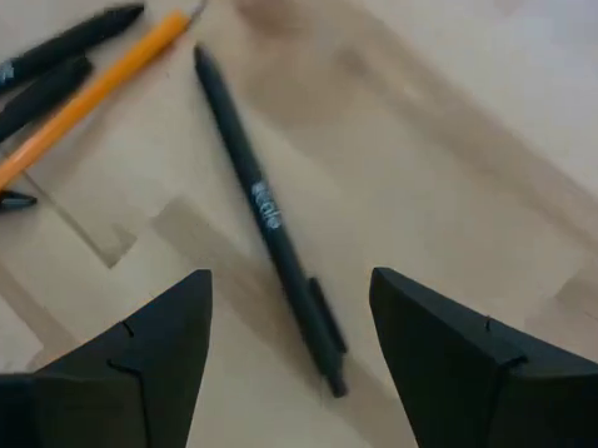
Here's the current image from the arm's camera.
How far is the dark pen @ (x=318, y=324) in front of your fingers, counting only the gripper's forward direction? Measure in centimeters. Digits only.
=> 3.3
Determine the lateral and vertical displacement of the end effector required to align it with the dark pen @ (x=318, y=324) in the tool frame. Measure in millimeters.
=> 10 right, 33 down
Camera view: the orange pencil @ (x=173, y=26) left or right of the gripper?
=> left
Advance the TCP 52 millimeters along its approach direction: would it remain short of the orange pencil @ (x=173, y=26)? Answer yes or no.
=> yes
